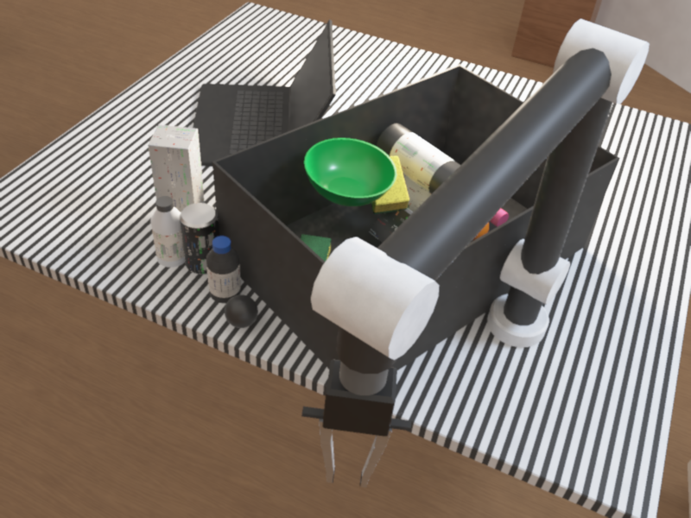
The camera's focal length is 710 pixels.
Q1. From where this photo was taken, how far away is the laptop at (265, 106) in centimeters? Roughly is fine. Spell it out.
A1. one hundred seventy centimetres

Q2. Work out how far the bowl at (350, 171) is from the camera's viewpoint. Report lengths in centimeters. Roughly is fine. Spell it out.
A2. one hundred thirty-one centimetres

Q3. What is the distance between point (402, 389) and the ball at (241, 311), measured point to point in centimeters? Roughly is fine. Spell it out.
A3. twenty-nine centimetres

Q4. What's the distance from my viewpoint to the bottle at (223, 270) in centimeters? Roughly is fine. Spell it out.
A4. one hundred twenty centimetres

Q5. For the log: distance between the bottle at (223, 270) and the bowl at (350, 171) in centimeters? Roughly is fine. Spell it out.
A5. thirty centimetres

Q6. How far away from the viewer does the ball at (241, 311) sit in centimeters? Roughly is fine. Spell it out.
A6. one hundred eighteen centimetres

